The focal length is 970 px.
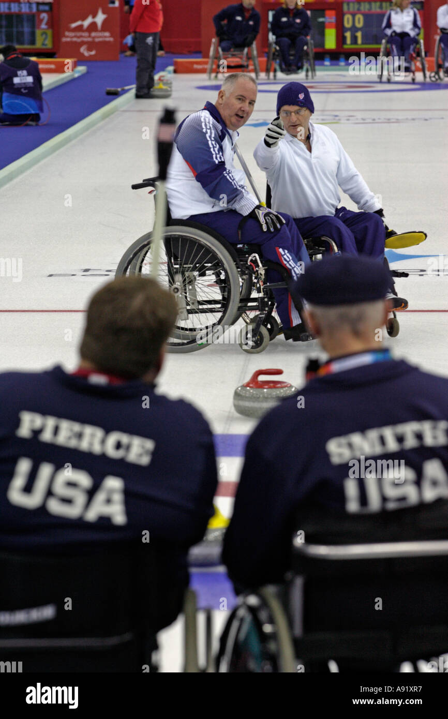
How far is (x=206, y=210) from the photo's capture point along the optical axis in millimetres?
4566

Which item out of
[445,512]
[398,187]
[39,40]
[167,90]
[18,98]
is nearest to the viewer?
[445,512]

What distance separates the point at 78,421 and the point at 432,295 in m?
4.35

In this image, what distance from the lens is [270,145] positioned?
460cm

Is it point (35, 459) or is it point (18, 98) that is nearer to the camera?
point (35, 459)

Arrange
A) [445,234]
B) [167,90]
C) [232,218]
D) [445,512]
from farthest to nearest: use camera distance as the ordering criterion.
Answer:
[167,90]
[445,234]
[232,218]
[445,512]

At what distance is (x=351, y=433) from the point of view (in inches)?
69.0

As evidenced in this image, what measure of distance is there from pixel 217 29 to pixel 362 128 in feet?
20.4

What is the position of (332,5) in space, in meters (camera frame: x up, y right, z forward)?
(7.99, 2.46, 21.80)

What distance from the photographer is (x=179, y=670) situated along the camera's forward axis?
2365mm

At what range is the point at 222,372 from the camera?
4.59 m

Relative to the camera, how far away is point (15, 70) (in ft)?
37.9

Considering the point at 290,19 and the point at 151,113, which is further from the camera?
the point at 290,19

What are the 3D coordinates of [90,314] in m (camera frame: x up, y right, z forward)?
(0.09, -0.26, 1.87)

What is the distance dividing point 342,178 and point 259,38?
19062 mm

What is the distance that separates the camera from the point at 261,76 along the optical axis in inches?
785

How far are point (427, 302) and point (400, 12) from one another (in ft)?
44.9

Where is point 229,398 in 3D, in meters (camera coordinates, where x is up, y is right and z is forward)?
(-0.17, 0.02, 4.28)

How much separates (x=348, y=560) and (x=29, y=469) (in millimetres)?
597

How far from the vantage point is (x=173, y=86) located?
1834 cm

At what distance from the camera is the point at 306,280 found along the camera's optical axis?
6.23ft

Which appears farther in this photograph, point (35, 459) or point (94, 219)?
point (94, 219)

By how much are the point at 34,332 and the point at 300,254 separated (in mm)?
1516
